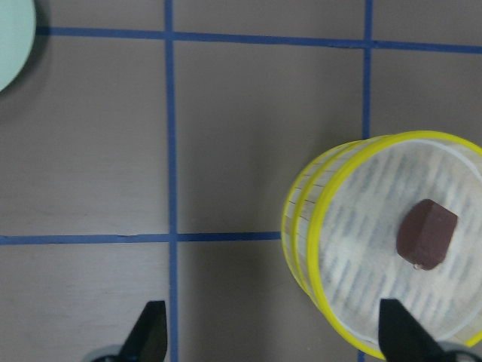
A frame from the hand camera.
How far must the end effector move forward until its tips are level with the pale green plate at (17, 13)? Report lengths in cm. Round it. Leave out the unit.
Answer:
25
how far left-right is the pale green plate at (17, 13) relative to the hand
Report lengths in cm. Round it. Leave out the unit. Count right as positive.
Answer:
-26
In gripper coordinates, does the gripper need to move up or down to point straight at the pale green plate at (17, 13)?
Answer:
up
